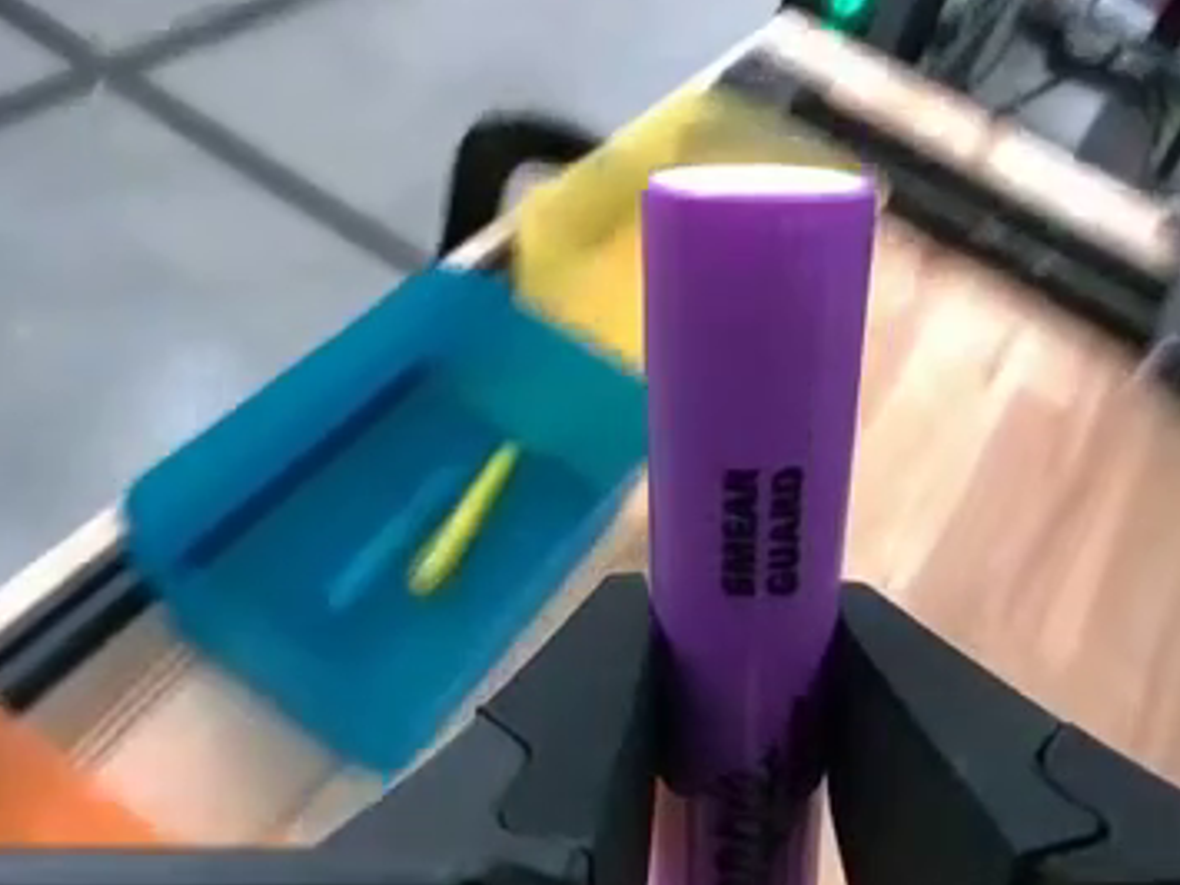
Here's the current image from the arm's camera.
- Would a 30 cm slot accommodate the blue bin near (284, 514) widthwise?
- Yes
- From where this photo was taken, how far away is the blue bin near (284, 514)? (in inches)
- It's roughly 18 in from the lens.
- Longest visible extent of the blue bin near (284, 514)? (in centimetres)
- It's about 19 cm long.
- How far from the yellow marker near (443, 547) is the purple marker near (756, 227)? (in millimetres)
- The distance is about 395 mm.
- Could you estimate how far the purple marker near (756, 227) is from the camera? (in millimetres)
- Looks like 75 mm.
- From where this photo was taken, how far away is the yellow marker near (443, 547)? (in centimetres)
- It's roughly 45 cm from the lens.
